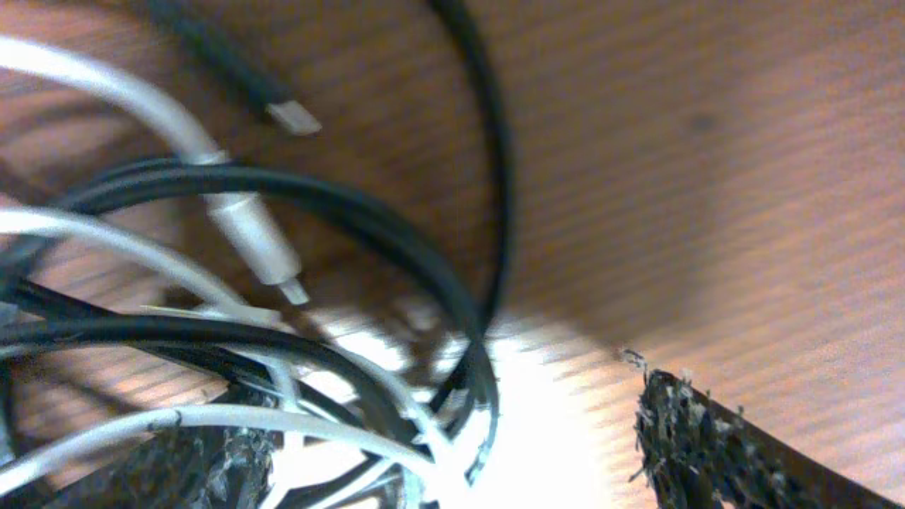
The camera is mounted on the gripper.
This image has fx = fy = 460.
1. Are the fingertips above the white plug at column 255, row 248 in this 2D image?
no
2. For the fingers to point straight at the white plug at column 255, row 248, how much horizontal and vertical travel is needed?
41 millimeters left; 32 millimeters up
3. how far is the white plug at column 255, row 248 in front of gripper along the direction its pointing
16 millimeters
